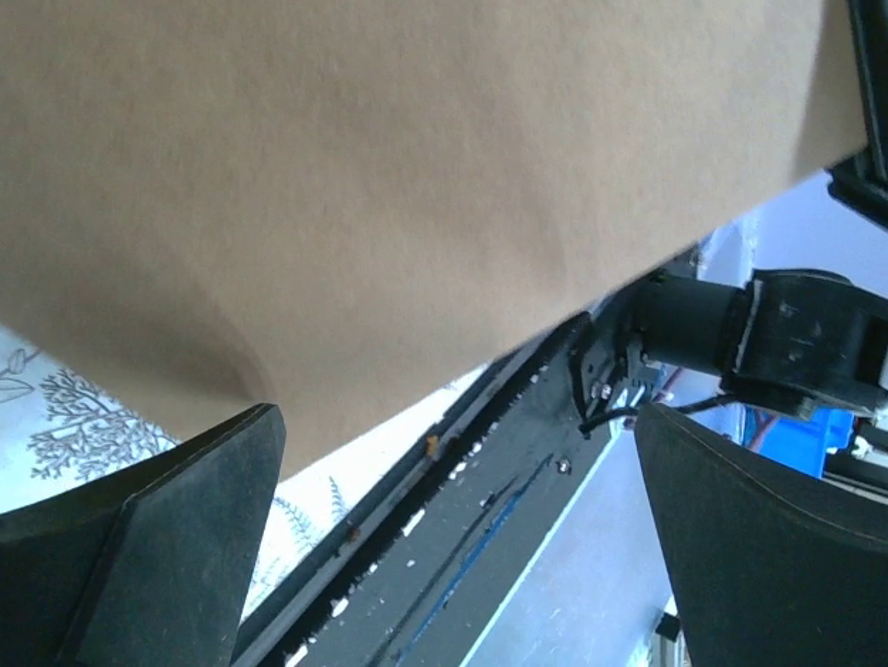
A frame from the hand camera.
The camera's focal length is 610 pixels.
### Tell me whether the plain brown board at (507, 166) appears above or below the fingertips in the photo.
Above.

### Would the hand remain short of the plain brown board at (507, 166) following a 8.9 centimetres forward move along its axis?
No.

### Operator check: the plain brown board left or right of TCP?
Right.

